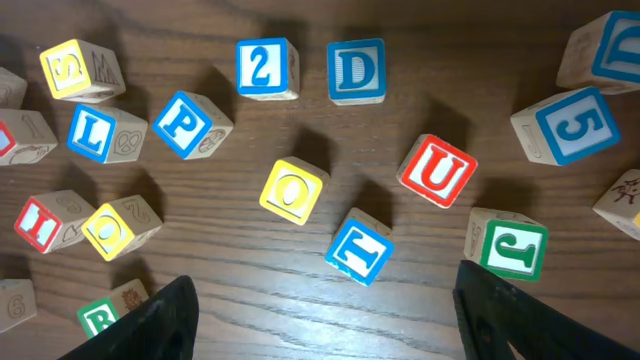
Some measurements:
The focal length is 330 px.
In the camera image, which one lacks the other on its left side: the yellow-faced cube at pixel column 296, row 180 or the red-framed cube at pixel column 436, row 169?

the yellow-faced cube

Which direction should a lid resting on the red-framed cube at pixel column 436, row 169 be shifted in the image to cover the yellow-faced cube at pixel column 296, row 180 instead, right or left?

left

